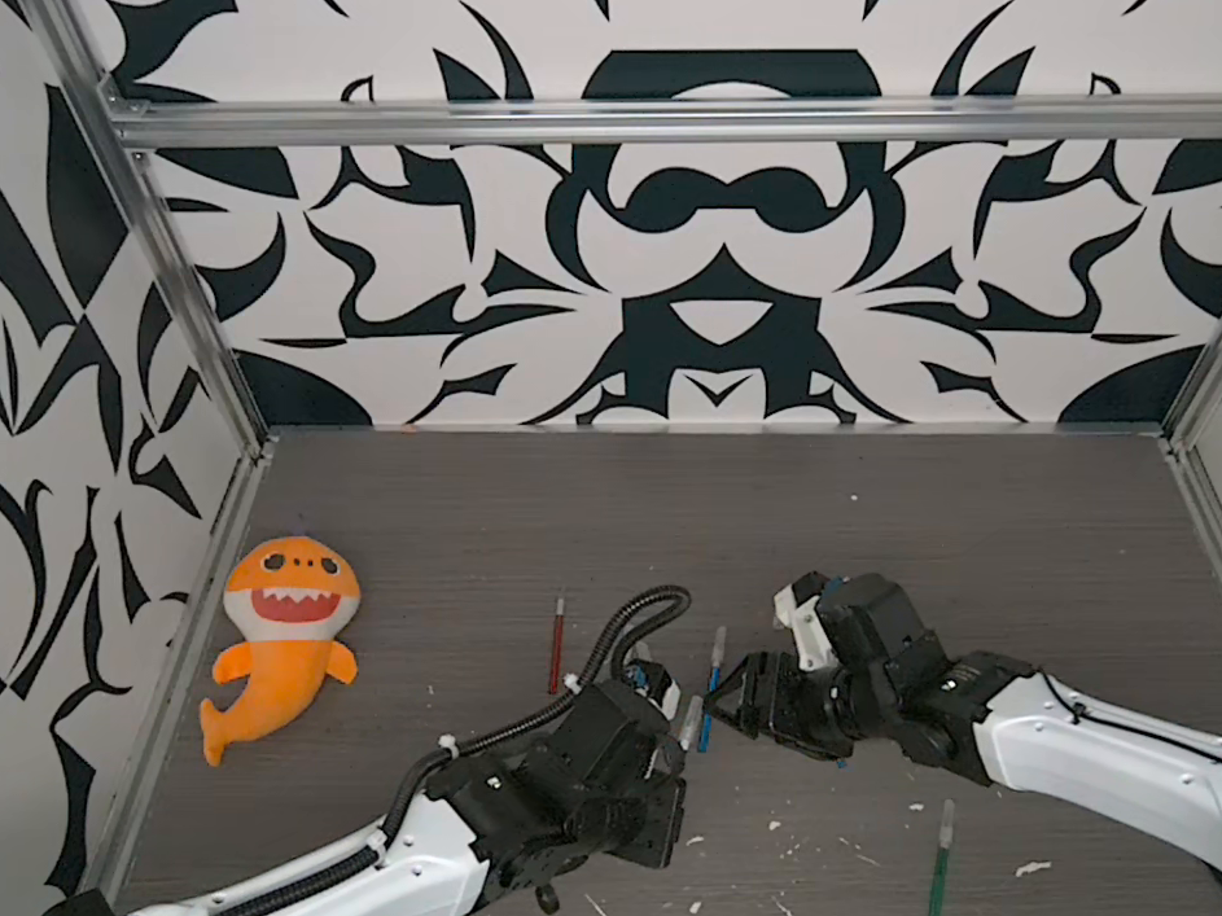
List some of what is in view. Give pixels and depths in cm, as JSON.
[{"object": "red knife", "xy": [553, 649], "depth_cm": 102.4}, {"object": "orange shark plush toy", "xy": [289, 600], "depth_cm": 97.1}, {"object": "green knife", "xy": [942, 854], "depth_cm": 88.8}]
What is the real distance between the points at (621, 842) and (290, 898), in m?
0.280
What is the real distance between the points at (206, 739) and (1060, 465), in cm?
102.0
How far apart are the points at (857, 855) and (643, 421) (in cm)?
61.0
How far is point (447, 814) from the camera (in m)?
0.571
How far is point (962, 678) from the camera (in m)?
0.659
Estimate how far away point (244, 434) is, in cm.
124.4
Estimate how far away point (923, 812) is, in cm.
92.5
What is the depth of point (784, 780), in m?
0.934
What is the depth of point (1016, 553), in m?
1.121
